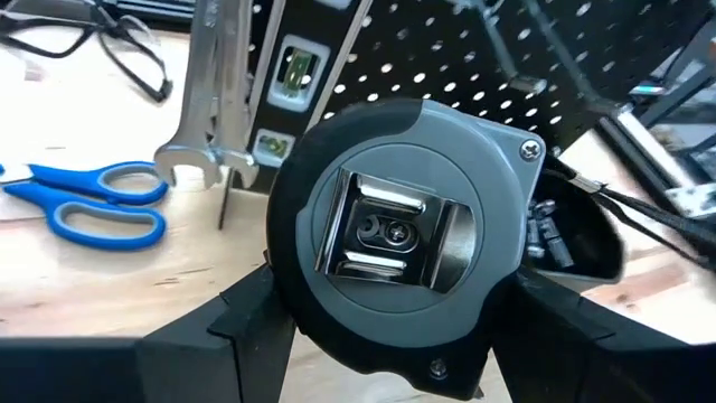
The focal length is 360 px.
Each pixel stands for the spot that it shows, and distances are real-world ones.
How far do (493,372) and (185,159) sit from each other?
28.7cm

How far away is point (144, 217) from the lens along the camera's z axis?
265 mm

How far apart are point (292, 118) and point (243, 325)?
0.590 ft

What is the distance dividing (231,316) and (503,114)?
0.27 metres

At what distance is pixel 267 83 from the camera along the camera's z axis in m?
0.20

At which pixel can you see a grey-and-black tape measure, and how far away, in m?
[402, 242], 0.083 m

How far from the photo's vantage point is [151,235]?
0.26m

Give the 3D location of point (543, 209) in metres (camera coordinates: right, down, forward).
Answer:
(0.167, 0.005, 0.329)

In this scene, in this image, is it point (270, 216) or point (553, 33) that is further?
point (553, 33)

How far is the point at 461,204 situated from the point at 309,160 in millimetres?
36

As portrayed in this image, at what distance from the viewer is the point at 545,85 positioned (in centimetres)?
26.5

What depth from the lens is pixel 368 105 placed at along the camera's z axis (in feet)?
0.27

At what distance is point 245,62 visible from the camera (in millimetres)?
164

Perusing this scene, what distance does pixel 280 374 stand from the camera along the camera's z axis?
82 mm

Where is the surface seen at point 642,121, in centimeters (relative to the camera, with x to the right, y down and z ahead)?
(132.7, -39.1, 168.6)

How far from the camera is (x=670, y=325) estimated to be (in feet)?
1.38

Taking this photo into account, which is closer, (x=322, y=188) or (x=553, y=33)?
(x=322, y=188)

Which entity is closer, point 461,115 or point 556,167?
point 461,115
